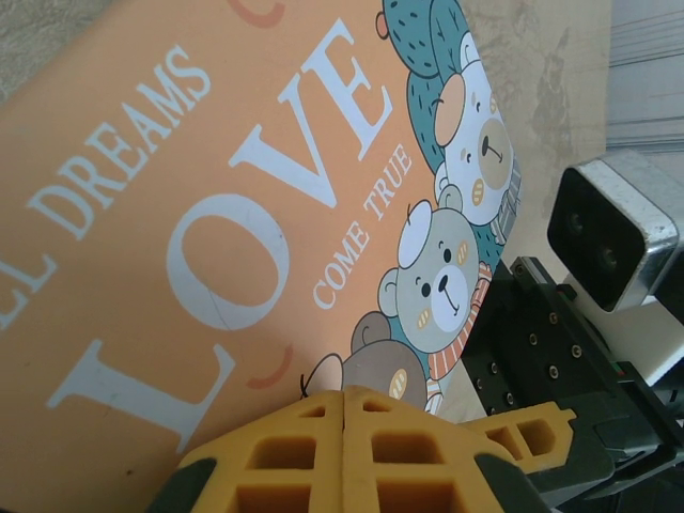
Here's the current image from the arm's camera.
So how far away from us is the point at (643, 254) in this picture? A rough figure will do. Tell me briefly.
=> Relative to the camera, the point at (643, 254) sits at a depth of 5 in.
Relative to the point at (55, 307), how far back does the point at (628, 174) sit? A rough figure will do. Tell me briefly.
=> Depth-wise, the point at (628, 174) exceeds the point at (55, 307) by 3 in.
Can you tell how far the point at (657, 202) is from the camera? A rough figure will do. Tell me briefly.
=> The point at (657, 202) is at a depth of 5 in.
